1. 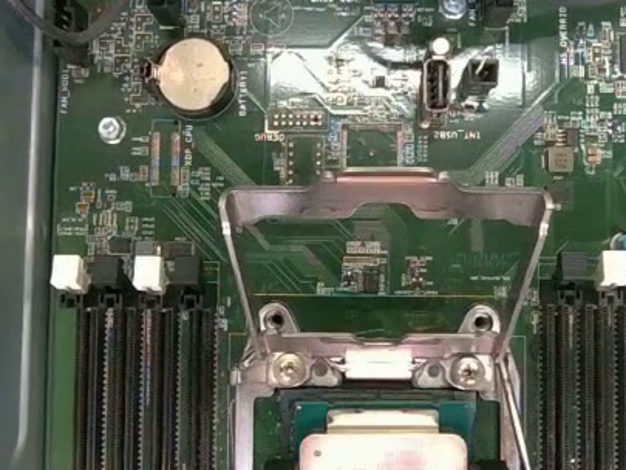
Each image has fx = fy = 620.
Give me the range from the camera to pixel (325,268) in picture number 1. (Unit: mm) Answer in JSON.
{"estimate_mm": 167}
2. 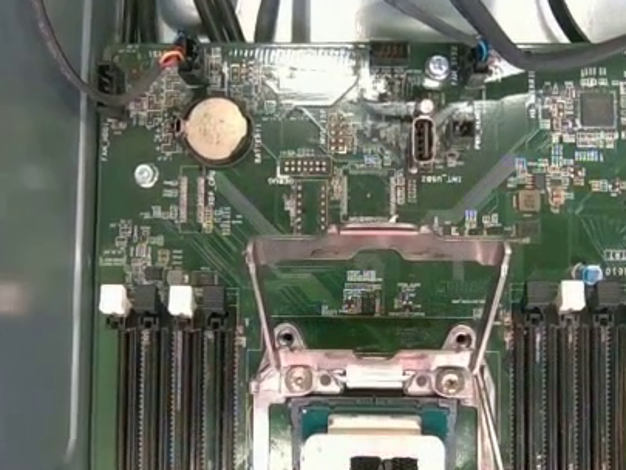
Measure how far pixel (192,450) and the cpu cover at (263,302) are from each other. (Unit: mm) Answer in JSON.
{"estimate_mm": 52}
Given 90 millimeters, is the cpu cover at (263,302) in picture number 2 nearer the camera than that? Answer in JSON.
{"estimate": false}
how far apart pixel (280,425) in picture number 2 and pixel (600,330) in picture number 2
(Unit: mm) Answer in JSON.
{"estimate_mm": 103}
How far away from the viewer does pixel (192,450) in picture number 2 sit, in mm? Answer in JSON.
{"estimate_mm": 192}
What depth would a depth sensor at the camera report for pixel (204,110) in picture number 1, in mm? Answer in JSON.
{"estimate_mm": 168}
